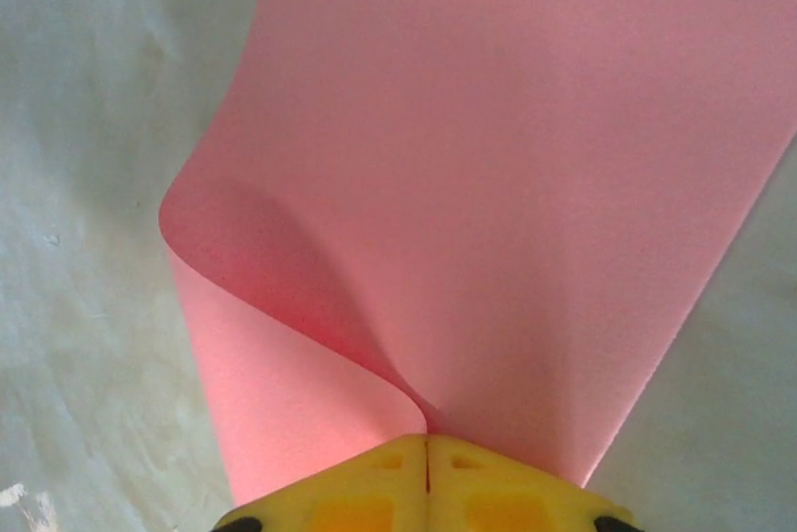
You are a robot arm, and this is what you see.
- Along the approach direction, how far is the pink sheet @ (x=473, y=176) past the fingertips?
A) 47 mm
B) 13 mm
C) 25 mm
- B)
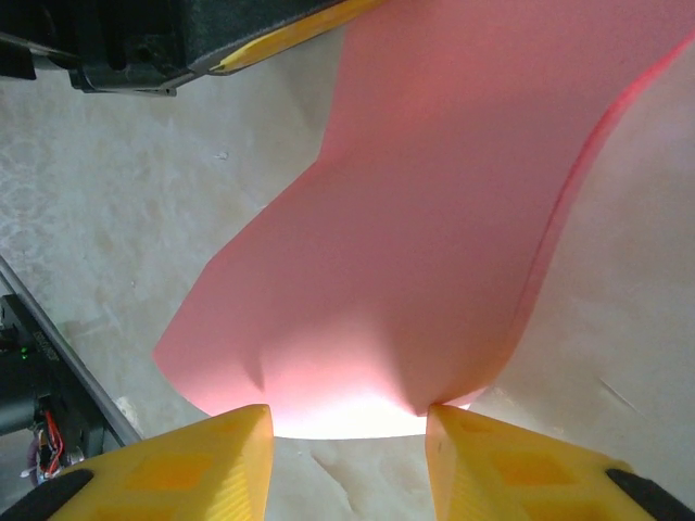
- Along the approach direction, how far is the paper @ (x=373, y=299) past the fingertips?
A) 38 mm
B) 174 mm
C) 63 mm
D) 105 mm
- A)
